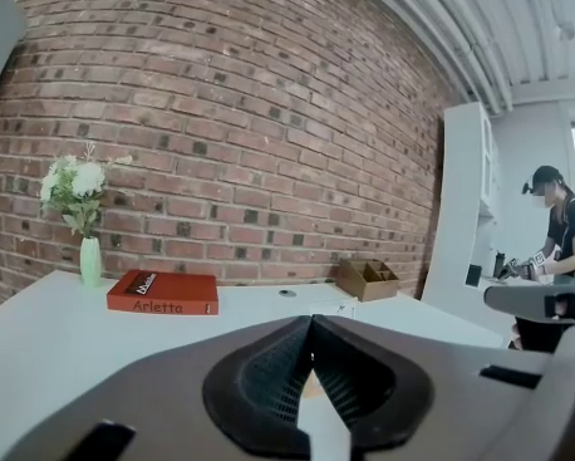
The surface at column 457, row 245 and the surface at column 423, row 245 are 219 millimeters apart.
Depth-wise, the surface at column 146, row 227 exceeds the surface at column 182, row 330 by 141 millimeters.
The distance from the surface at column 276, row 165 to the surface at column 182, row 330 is 513 millimeters.
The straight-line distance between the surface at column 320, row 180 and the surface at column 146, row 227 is 572 millimeters.
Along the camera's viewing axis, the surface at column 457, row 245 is 839 millimeters out.
